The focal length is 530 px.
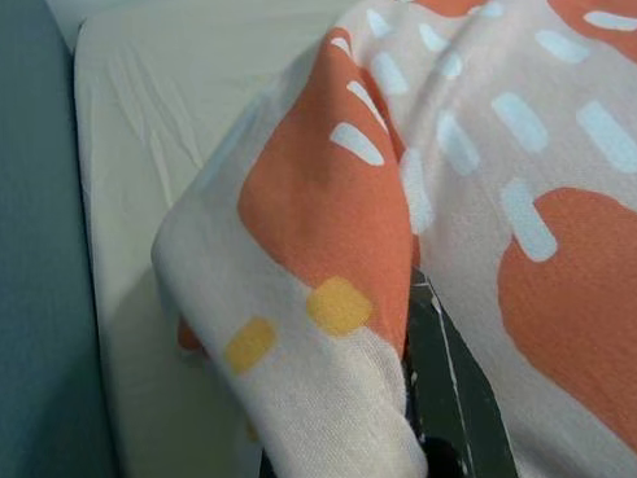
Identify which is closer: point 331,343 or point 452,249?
point 331,343

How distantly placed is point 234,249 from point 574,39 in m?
0.10

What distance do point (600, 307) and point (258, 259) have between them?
0.190 feet

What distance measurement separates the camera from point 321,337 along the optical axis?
7.4 cm

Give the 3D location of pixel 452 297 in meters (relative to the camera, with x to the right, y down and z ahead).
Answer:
(0.024, 0.011, 0.096)

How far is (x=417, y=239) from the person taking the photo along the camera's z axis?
10.4cm

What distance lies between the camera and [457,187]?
0.352 ft

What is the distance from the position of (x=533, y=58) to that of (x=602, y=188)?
0.04 meters

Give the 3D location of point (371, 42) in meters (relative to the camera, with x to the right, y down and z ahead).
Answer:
(0.014, -0.051, 0.133)

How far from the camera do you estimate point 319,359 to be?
72 millimetres

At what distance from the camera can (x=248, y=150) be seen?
0.12 metres

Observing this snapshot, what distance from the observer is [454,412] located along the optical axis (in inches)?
2.77

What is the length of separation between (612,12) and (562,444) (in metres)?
0.11

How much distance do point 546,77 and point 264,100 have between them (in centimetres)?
6.7

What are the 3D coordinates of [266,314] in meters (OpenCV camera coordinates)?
(-0.008, 0.011, 0.081)

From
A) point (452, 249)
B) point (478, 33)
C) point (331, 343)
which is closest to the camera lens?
point (331, 343)

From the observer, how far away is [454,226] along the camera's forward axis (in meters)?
0.10

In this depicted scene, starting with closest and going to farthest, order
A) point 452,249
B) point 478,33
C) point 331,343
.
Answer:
1. point 331,343
2. point 452,249
3. point 478,33

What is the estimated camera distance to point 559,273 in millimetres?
92

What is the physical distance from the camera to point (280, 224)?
94 mm

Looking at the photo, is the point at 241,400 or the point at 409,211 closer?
the point at 241,400

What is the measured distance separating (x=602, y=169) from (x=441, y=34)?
0.188 ft

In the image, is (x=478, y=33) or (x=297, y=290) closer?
(x=297, y=290)
